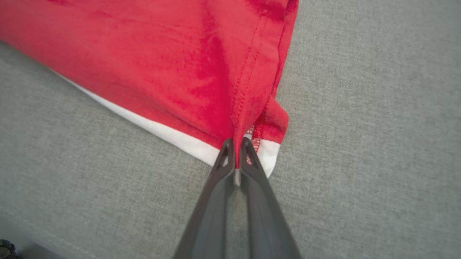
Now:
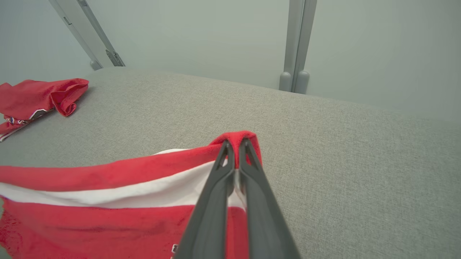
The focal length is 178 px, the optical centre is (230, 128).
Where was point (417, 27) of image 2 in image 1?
out of view
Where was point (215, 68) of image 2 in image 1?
out of view
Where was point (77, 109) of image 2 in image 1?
out of view
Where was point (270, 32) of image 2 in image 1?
out of view
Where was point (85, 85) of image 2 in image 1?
out of view
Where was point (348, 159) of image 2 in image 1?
out of view
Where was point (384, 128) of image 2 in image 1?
out of view
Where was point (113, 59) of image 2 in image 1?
out of view
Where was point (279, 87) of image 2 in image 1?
out of view
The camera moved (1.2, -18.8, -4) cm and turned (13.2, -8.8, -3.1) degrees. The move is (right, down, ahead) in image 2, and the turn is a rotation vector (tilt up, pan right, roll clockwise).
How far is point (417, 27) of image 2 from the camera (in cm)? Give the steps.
Match in image 1: out of view, so can't triangulate
Estimated depth: about 38.8 cm
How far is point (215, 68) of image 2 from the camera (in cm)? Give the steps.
Match in image 1: out of view, so can't triangulate
Estimated depth: about 73.1 cm
